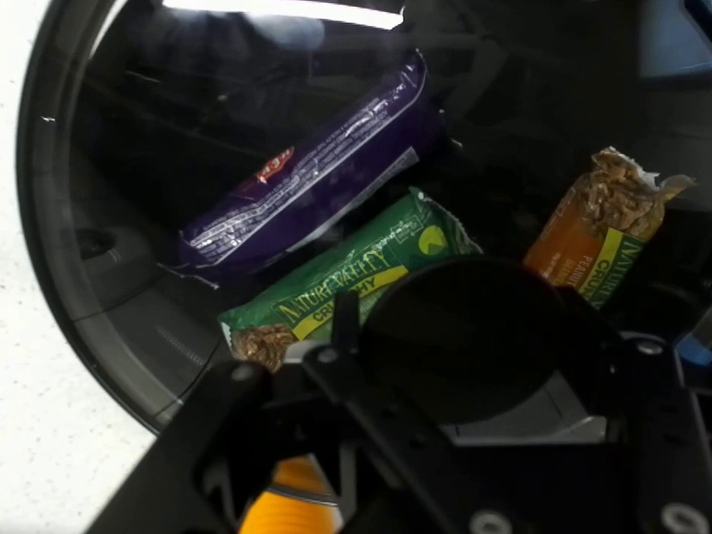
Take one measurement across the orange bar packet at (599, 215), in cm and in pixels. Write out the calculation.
True span: about 4.1 cm
Edges: (567, 192), (642, 246)
Span in pixels = sqrt((642 - 567)^2 + (246 - 192)^2) = 92 px
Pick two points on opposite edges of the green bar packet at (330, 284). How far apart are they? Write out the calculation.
True span: about 10.9 cm
Edges: (256, 326), (452, 216)
Span in pixels = sqrt((452 - 256)^2 + (326 - 216)^2) = 225 px
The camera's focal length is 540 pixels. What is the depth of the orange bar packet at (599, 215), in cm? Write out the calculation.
Distance from the camera = focal length * true span / span in pixels = 540 * 4.1 / 92 = 24.1 cm
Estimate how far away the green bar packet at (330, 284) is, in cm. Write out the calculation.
Distance from the camera = focal length * true span / span in pixels = 540 * 10.9 / 225 = 26.2 cm
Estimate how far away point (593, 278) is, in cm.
25.5
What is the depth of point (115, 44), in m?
0.224
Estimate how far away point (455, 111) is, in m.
0.242
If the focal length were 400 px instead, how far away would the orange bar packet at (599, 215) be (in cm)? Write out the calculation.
Distance from the camera = focal length * true span / span in pixels = 400 * 4.1 / 92 = 17.8 cm
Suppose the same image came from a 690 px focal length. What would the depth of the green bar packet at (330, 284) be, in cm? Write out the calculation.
Distance from the camera = focal length * true span / span in pixels = 690 * 10.9 / 225 = 33.4 cm
